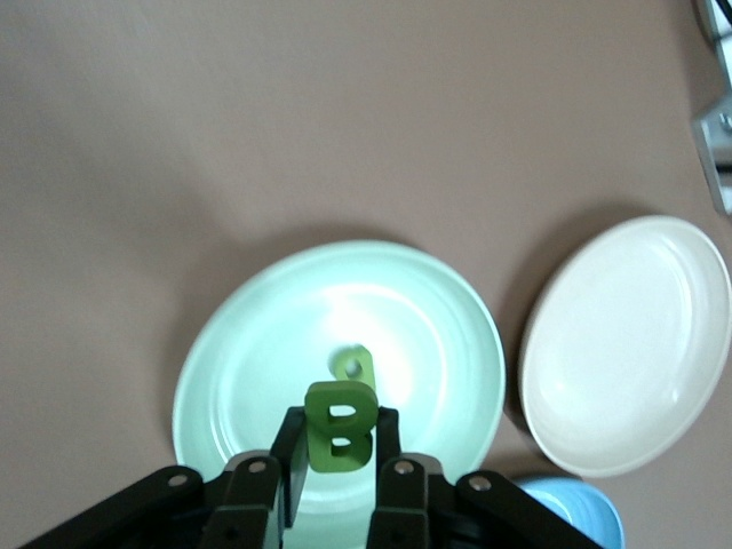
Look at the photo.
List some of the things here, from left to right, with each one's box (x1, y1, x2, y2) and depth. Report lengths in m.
- mint green plate: [173, 241, 506, 549], 0.284 m
- blue cup: [517, 477, 626, 549], 0.347 m
- white plate: [520, 216, 732, 477], 0.341 m

